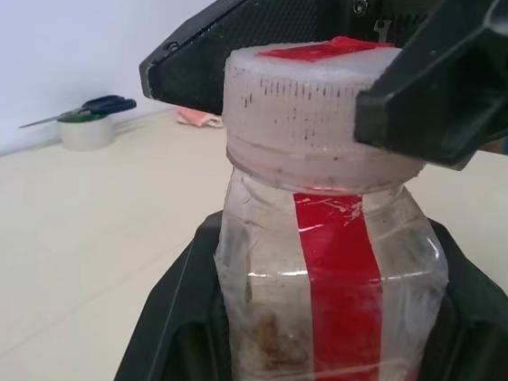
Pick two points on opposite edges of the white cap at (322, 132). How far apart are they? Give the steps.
Actual size ≈ 2.2 cm
Edge pixels: (321, 192), (325, 58)
Apparent size = √((325 − 321)² + (192 − 58)²) = 134 px
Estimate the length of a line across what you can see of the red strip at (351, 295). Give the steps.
Actual size ≈ 1.1 cm
Edge pixels: (312, 299), (381, 292)
Apparent size = √((381 − 312)² + (299 − 292)²) = 69 px
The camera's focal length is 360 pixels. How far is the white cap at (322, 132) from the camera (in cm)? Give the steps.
Distance from the camera = focal length × actual size / apparent size = 360 × 2.2 / 134 = 5.9 cm
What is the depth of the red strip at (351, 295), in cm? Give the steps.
Distance from the camera = focal length × actual size / apparent size = 360 × 1.1 / 69 = 5.7 cm
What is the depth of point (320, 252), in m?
0.06
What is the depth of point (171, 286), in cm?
6.5
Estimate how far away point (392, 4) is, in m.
0.10
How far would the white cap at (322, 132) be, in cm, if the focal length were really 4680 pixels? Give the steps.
Distance from the camera = focal length × actual size / apparent size = 4680 × 2.2 / 134 = 76.8 cm
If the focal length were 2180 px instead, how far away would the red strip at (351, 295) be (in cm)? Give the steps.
Distance from the camera = focal length × actual size / apparent size = 2180 × 1.1 / 69 = 34.8 cm
